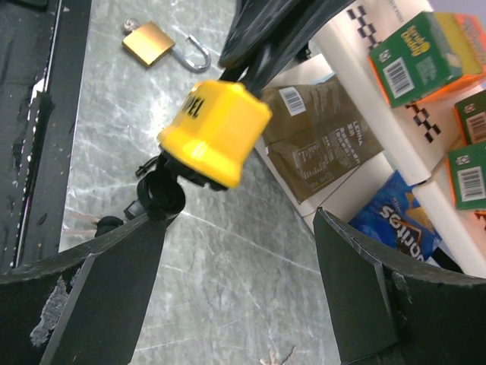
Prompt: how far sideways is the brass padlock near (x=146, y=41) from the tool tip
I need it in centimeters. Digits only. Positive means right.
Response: -15.3

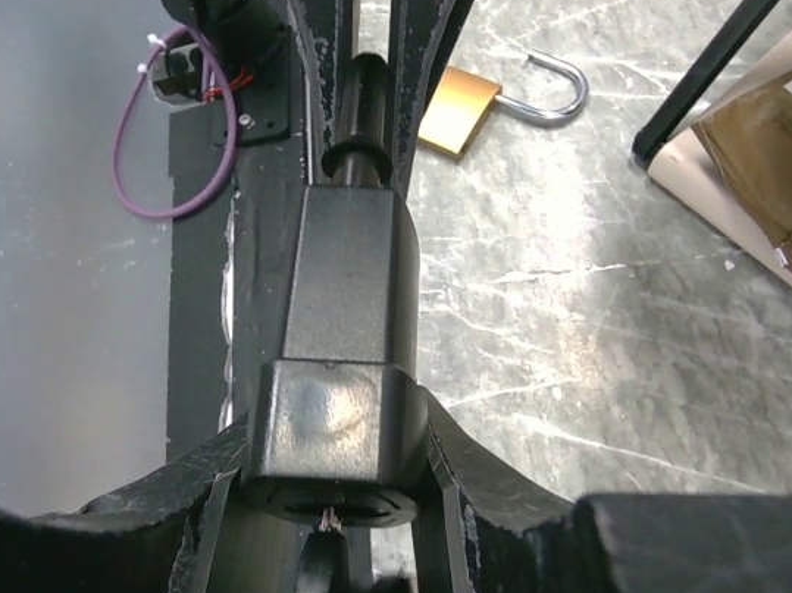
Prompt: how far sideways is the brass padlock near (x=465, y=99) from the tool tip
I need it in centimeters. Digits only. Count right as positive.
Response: 7.6

